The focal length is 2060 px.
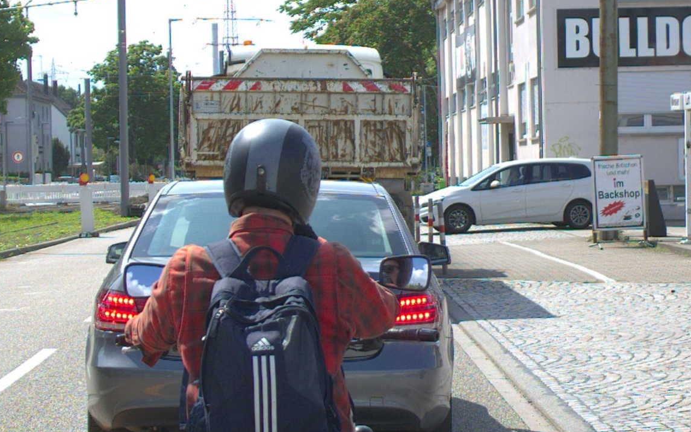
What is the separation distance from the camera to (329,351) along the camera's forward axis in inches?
189

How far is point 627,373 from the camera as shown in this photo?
585 inches

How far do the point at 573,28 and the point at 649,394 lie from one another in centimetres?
3660

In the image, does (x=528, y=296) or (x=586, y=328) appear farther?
(x=528, y=296)

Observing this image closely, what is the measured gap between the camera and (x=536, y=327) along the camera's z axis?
747 inches

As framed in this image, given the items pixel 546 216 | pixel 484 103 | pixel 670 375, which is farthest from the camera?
pixel 484 103

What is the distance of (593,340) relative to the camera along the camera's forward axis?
1746cm

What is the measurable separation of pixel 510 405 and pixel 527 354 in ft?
10.7

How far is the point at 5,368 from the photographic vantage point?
51.5 feet

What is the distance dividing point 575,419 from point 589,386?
1.64 meters

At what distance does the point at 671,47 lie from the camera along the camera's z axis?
49574 millimetres

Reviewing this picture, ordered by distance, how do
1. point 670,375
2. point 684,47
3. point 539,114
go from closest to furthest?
point 670,375
point 684,47
point 539,114

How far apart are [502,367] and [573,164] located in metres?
32.1

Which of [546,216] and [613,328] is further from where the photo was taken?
[546,216]

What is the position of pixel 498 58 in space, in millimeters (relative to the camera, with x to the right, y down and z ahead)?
(5032, -5174, 68019)

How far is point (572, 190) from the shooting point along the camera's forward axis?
152 feet

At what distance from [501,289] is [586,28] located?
2567cm

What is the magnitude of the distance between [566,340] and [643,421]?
216 inches

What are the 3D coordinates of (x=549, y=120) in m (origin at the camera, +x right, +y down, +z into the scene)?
(5.22, -2.44, 52.69)

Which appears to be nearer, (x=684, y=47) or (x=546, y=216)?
(x=546, y=216)

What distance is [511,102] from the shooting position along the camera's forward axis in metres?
63.8

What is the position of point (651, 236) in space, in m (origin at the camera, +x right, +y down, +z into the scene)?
(5.34, 0.35, 36.00)

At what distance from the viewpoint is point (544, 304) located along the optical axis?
22232 mm
